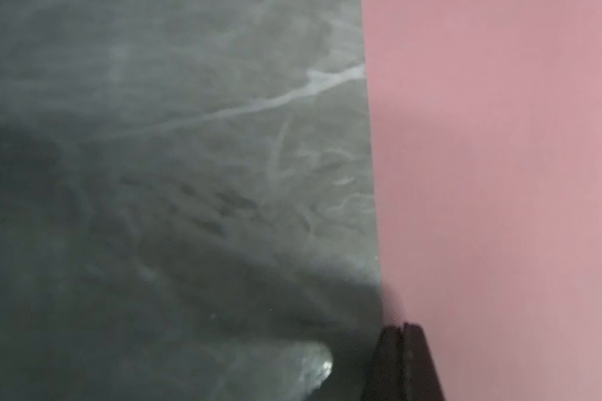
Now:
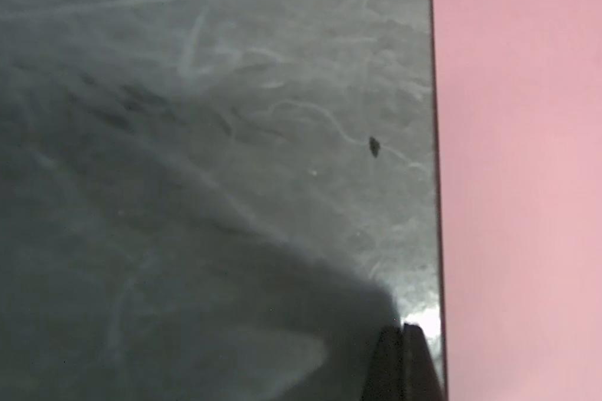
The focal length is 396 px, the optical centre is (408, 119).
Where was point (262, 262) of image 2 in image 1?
[335, 350]
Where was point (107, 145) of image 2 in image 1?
[202, 251]
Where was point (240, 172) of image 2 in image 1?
[318, 265]
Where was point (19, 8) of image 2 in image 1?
[127, 126]
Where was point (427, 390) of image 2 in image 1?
on the gripper
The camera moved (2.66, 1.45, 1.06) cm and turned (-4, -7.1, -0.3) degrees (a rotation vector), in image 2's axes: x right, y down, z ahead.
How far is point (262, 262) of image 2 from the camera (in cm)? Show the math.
Match in image 1: (335, 350)
Lens distortion: small, but non-square pixels can throw off triangulation
Depth by eye ≈ 8.7 cm
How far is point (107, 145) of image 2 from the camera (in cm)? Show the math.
Match in image 1: (202, 251)
Lens distortion: small, but non-square pixels can throw off triangulation
Depth by eye ≈ 7.7 cm
